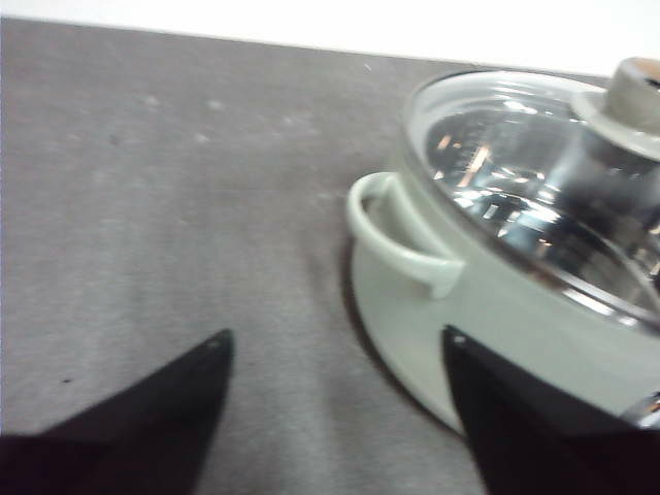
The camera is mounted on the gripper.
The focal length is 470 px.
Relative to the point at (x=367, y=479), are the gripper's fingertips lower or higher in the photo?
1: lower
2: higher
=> 2: higher
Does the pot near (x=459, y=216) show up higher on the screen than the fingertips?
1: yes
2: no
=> 1: yes
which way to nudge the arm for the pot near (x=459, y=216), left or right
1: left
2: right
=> 2: right
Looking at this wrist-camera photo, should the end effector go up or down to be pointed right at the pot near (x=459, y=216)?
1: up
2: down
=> 1: up
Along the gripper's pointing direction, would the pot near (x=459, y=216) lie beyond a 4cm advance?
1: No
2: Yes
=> 2: Yes
